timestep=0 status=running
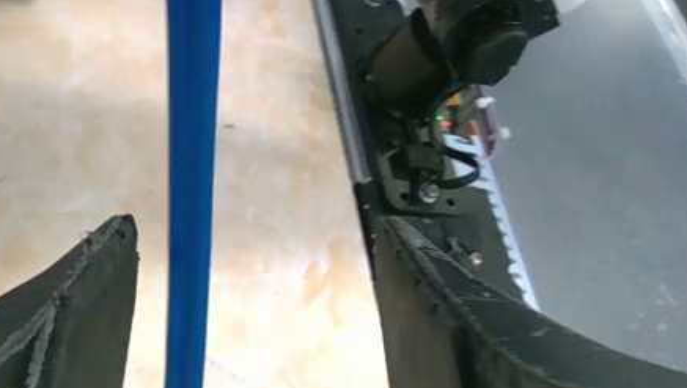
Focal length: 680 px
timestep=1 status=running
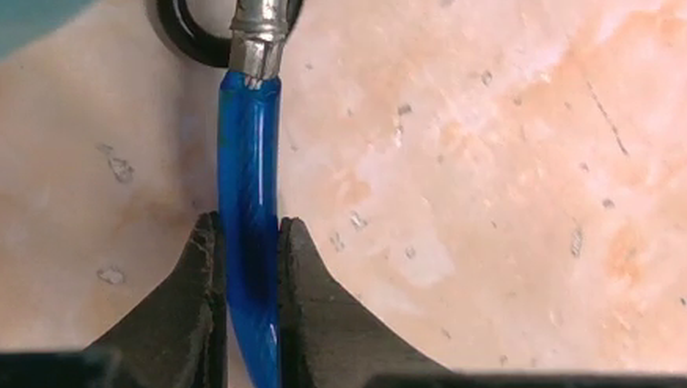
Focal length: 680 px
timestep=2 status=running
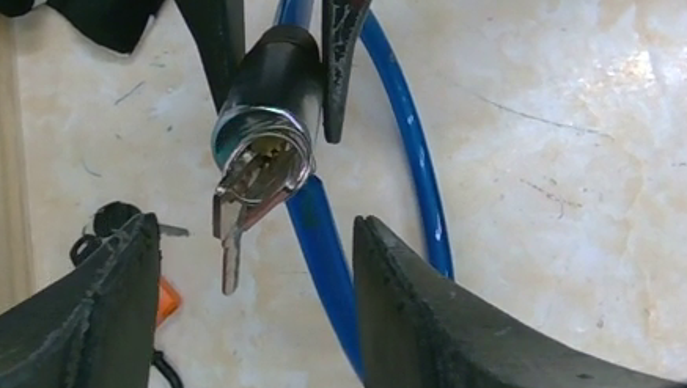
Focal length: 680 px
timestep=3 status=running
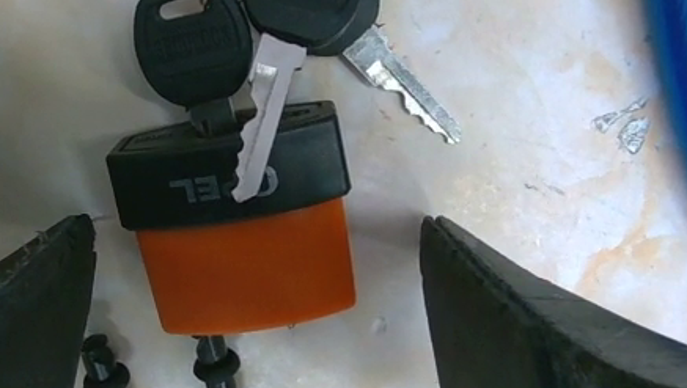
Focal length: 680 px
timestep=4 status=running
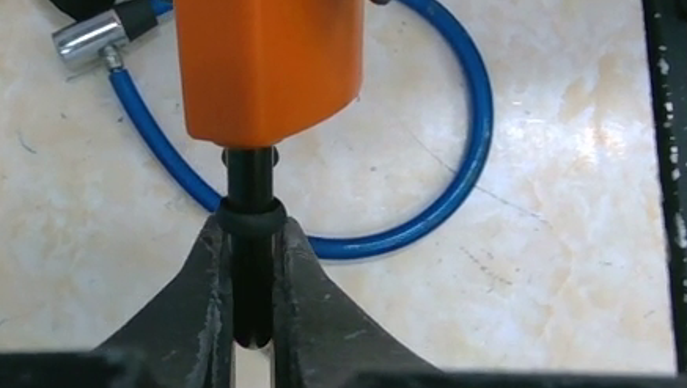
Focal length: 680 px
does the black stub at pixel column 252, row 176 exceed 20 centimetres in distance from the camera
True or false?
False
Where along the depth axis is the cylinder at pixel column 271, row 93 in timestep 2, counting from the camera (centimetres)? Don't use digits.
Sixteen centimetres
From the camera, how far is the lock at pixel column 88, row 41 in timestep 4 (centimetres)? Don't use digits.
Thirty-seven centimetres
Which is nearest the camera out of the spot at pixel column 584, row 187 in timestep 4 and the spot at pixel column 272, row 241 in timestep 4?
The spot at pixel column 272, row 241 in timestep 4
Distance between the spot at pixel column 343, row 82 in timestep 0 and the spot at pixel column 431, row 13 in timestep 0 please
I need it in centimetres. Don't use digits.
Ten centimetres
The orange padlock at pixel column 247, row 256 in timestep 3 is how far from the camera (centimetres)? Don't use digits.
Thirteen centimetres
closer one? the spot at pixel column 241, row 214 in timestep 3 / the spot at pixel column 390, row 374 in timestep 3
The spot at pixel column 241, row 214 in timestep 3
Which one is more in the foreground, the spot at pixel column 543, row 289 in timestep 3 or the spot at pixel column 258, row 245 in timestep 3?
The spot at pixel column 543, row 289 in timestep 3
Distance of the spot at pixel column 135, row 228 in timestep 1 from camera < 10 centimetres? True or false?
False
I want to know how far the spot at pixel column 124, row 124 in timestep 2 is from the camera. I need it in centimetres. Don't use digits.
Forty-two centimetres
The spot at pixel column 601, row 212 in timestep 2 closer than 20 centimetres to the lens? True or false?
False
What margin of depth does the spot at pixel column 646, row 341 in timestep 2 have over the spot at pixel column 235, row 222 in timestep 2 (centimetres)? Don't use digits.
Twenty-one centimetres
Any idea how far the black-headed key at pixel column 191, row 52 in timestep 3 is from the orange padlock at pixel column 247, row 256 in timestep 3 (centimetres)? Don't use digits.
Four centimetres
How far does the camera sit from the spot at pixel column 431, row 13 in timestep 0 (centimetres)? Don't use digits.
Forty-one centimetres
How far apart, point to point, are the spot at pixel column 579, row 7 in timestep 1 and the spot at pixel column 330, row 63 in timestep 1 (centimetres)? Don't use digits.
Six centimetres
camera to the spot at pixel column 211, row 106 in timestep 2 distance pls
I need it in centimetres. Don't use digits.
Forty-one centimetres
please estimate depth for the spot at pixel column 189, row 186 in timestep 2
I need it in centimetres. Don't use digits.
Forty centimetres
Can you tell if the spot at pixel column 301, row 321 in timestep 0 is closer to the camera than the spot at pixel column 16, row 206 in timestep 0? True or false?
False
